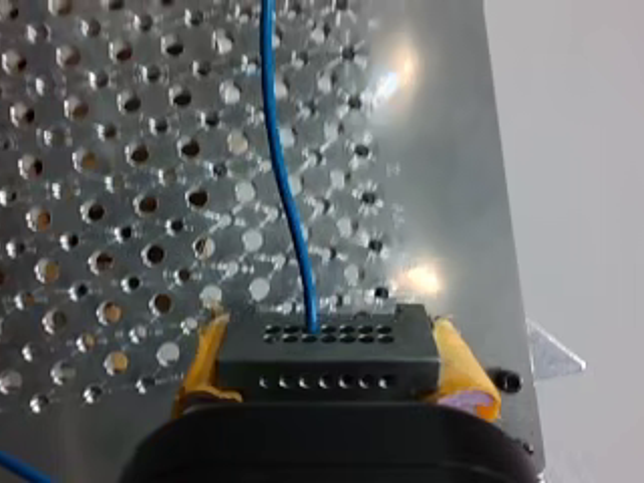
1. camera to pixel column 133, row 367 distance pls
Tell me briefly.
23.9 cm from the camera.
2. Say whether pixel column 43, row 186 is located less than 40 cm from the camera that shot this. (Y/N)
Y.
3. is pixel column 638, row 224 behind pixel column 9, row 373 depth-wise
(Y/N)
Y.
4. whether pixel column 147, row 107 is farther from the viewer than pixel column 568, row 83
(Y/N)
N.
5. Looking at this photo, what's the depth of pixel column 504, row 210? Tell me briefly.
26.4 cm, roughly.
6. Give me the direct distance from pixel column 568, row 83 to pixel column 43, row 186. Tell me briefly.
Best guess: 23.1 cm.
